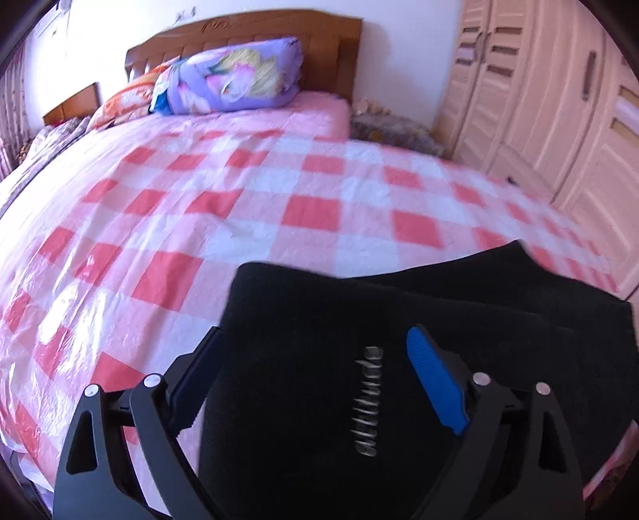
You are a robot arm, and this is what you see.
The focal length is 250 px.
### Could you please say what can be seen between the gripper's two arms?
A piece of black cloth can be seen between them.

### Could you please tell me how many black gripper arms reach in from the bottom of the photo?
There are two black gripper arms.

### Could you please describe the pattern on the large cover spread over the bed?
Red and white checks

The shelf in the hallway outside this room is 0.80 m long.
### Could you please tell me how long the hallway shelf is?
0.80 m

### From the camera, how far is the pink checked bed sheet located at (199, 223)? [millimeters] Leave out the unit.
228

